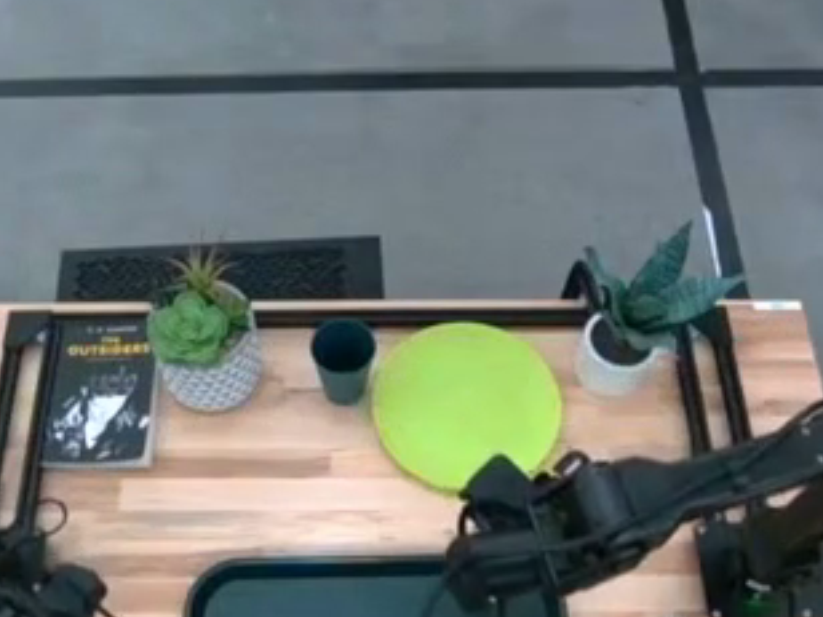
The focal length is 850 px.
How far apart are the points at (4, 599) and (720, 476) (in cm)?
57.9
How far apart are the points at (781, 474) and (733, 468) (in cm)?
3.3
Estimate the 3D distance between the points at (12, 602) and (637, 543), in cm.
51.2
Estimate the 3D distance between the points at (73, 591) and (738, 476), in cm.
62.9
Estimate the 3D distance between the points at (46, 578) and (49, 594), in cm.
3.1
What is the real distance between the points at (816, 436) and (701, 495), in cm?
9.6
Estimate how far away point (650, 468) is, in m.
0.632
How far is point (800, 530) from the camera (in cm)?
82.9
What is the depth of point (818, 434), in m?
0.626
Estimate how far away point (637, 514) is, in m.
0.617
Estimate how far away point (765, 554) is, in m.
0.884
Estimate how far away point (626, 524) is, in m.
0.614
